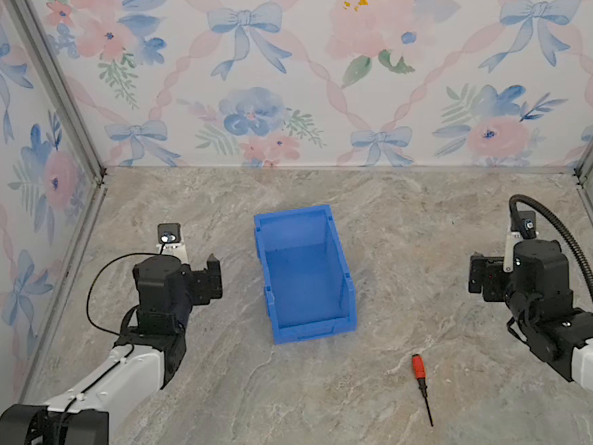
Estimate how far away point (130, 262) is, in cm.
106.3
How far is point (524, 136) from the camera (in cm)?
118.9
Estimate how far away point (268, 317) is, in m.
0.916
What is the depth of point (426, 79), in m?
1.074
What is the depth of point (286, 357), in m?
0.930
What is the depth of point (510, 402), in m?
0.883
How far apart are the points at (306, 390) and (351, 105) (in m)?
0.608
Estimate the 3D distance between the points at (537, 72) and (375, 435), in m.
0.783
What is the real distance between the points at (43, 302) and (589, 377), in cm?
97.6
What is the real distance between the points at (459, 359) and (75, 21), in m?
0.956
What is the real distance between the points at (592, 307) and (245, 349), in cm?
67.4
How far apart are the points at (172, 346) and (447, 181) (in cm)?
77.9
